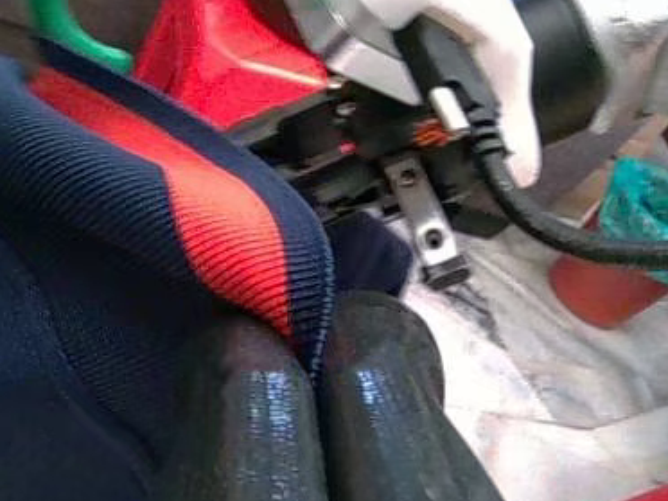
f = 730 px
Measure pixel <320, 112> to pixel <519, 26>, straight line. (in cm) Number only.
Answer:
5.7
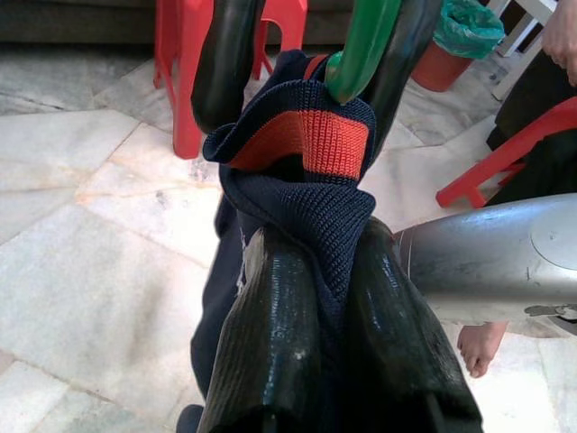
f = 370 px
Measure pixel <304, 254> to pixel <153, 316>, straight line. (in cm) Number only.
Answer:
79.1
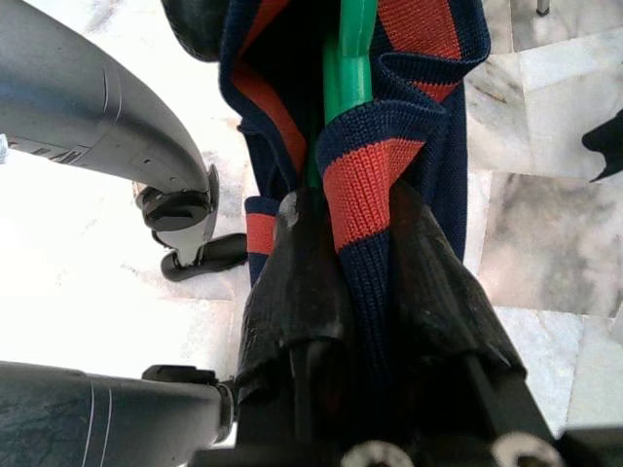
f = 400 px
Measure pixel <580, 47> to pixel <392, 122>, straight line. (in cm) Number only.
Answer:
120.6
